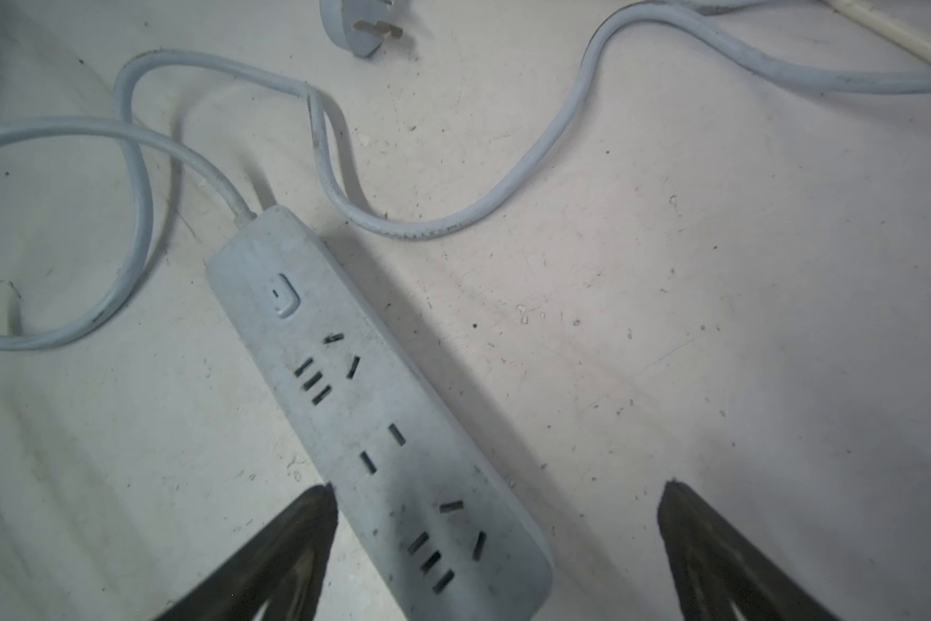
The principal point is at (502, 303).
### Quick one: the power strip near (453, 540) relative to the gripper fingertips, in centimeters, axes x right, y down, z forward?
[-1.4, 2.0, 1.9]

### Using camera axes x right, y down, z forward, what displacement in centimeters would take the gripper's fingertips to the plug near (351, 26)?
[-7.8, -19.0, 9.7]

